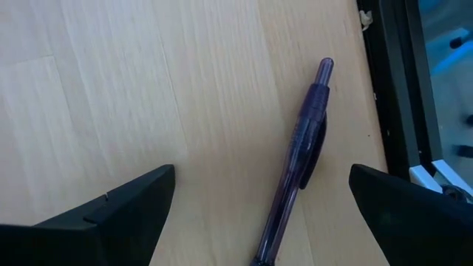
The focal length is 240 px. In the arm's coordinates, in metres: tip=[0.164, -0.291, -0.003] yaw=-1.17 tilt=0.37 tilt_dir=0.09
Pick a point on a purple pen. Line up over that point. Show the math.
Purple pen: at (299, 158)
Spot straight below the gripper: (259, 176)
Error right in the image ≈ 0.016 m
Error up in the image ≈ 0.010 m
Image right, in the arm's axes = (cos(yaw), sin(yaw)) = (cos(-1.17), sin(-1.17)) = (0.390, -0.921)
Image up, in the arm's axes = (-sin(yaw), cos(yaw)) = (0.921, 0.390)
Move = error right · image right + error up · image up = 0.016 · (0.390, -0.921) + 0.010 · (0.921, 0.390) = (0.015, -0.011) m
Target = tip + move = (0.164, -0.291) + (0.015, -0.011) = (0.179, -0.302) m
Length of the move = √(0.015² + (-0.011)²) = 0.019 m
Lined up before the move (within 0.02 m)? 0.019 < 0.02, so yes
